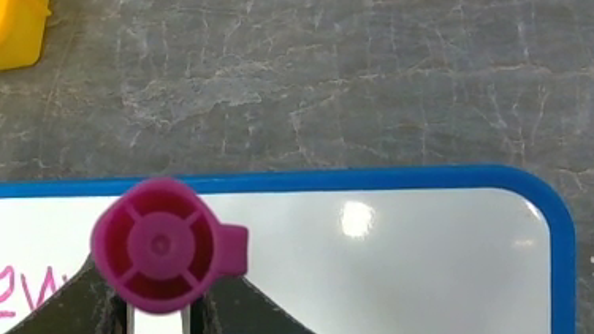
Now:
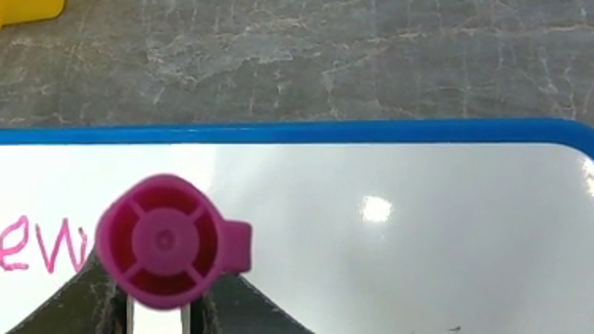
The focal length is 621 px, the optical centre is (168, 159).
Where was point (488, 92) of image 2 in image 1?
[444, 129]
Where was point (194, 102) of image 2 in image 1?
[169, 144]
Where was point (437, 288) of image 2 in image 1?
[400, 321]
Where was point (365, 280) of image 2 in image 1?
[333, 316]
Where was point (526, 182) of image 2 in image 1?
[472, 222]
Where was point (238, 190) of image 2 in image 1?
hidden
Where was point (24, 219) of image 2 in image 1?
[9, 268]
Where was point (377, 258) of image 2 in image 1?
[344, 295]
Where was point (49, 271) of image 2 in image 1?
hidden
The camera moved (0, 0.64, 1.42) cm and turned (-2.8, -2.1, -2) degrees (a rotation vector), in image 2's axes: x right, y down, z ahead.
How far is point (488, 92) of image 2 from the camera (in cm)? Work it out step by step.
Same point in image 1: (444, 129)
Lens distortion: small
With the camera's turn undone = (444, 129) rotated by (2.8, 2.1, 2) degrees = (474, 108)
Shift in y = 108 - 92 = 16 px
Pixels from centre = 108 - 159 = -51 px
Depth = (focal length * move down - pixels from centre * move ahead) / shift = (621 * 0.64 - (-51) * 1.42) / 16 = (397.44 - (-72.42)) / 16 = 469.86 / 16 = 29.4 cm
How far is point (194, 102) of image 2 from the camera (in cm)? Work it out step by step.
Same point in image 1: (169, 144)
Lens distortion: small
With the camera's turn undone = (169, 144) rotated by (2.8, 2.1, 2) degrees = (193, 114)
Shift in y = 114 - 102 = 12 px
Pixels from centre = 114 - 159 = -45 px
Depth = (focal length * move down - pixels from centre * move ahead) / shift = (621 * 0.64 - (-45) * 1.42) / 12 = (397.44 - (-63.9)) / 12 = 461.34 / 12 = 38.4 cm
